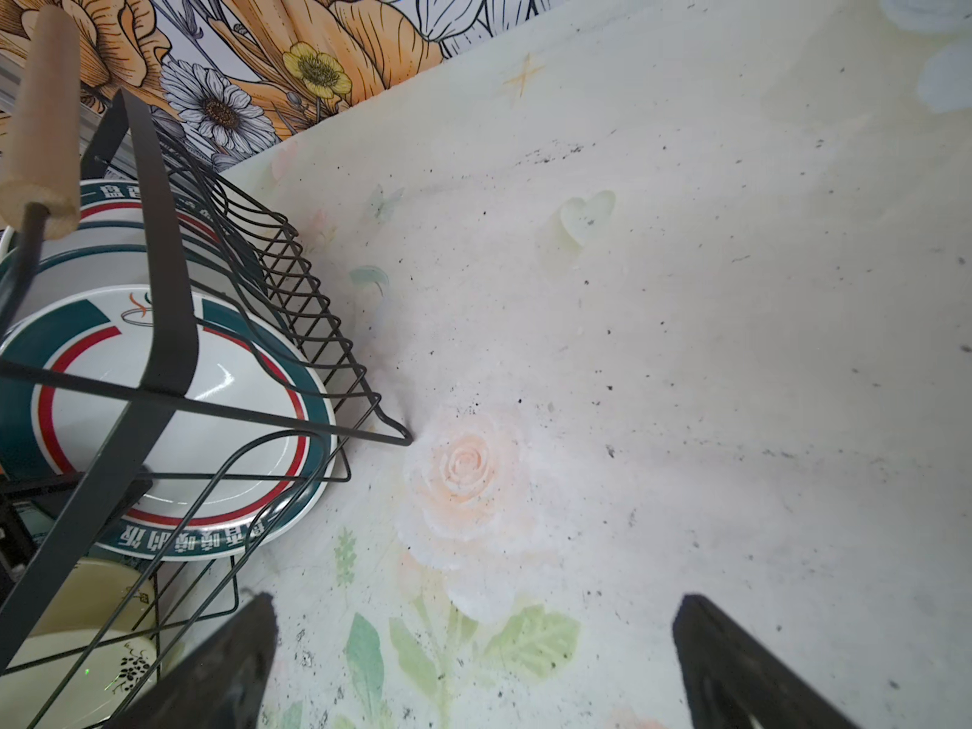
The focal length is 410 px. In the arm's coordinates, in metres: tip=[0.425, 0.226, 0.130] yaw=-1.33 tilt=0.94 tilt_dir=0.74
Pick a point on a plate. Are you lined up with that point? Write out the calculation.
Plate: pixel (88, 338)
Where the gripper would land if lowered vertically: (613, 575)
Error right in the picture ≈ -0.230 m
Error up in the picture ≈ 0.115 m
Picture right, in the arm's axes = (cos(yaw), sin(yaw)) = (cos(-1.33), sin(-1.33)) = (0.238, -0.971)
Picture up, in the arm's axes = (-sin(yaw), cos(yaw)) = (0.971, 0.238)
Move = error right × picture right + error up × picture up = -0.230 × (0.238, -0.971) + 0.115 × (0.971, 0.238) = (0.057, 0.251) m
New position = tip + move = (0.425, 0.226) + (0.057, 0.251) = (0.482, 0.477) m
Distance to move = √(0.057² + 0.251²) = 0.257 m
Lined up (within 0.02 m)? 0.257 ≥ 0.02, so no
